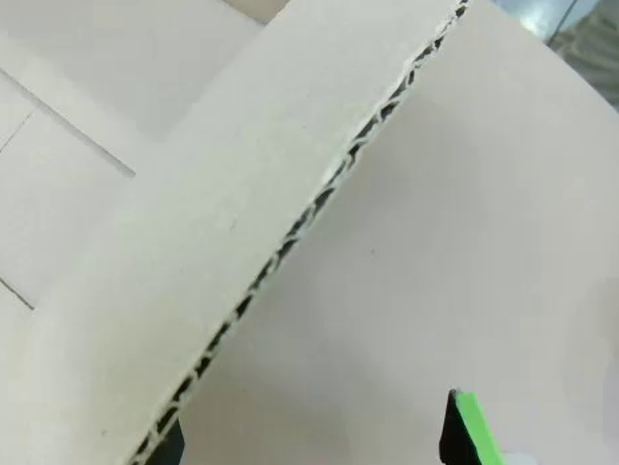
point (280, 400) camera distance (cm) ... 24.3
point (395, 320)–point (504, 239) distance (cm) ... 8.9
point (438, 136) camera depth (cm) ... 29.4
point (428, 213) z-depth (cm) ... 28.1
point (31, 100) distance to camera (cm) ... 25.7
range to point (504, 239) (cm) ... 28.5
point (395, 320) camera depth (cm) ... 26.3
